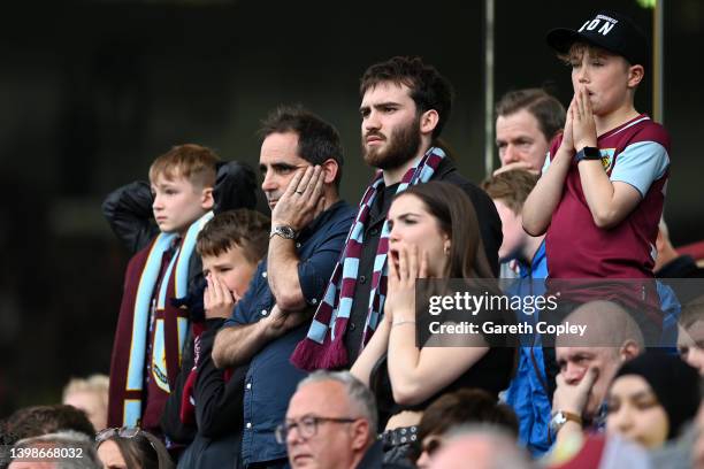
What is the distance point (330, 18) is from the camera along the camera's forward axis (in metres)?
21.0

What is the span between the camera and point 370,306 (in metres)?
12.7

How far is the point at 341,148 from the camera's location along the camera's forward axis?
573 inches

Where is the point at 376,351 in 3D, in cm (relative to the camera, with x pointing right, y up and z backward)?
(9, -42, -1191)

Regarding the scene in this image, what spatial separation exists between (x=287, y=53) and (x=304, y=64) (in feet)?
0.45

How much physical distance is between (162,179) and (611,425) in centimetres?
786

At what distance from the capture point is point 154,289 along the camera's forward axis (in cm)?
1680

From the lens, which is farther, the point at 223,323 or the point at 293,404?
the point at 223,323

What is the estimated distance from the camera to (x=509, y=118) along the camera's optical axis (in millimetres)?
16125

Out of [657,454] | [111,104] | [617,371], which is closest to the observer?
[657,454]

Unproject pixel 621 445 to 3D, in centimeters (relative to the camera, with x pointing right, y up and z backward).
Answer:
(67, -52, -815)

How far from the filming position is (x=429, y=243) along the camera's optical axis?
11711 mm

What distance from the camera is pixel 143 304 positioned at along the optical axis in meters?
16.7

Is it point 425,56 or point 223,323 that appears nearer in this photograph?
point 223,323

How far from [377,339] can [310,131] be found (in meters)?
2.68

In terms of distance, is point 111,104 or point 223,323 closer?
point 223,323

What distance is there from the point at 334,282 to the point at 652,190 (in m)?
1.60

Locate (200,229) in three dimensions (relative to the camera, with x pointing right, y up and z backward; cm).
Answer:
(-75, 3, -1625)

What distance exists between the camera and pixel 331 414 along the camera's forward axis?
10.7 m

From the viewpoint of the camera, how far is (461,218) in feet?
38.3

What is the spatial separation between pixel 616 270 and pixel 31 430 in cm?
352

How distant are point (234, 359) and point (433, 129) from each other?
1.40 m

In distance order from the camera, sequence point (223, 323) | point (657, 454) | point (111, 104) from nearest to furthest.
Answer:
1. point (657, 454)
2. point (223, 323)
3. point (111, 104)
